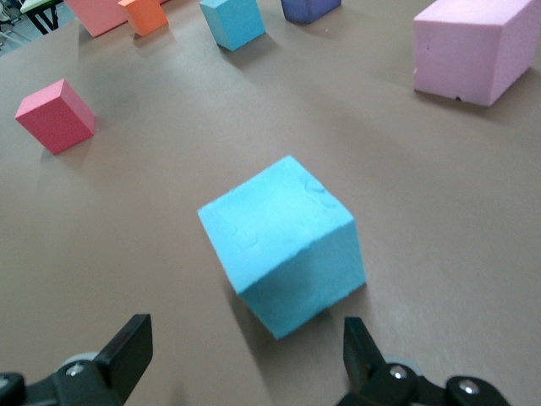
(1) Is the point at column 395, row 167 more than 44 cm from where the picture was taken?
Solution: no
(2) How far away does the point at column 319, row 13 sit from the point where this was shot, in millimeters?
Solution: about 447 mm
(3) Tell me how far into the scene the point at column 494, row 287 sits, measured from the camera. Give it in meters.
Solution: about 0.164 m
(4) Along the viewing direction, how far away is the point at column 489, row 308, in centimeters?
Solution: about 15.9 cm
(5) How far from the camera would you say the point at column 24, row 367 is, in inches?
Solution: about 8.8 in
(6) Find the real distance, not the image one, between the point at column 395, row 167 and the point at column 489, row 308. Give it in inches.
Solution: about 4.4 in
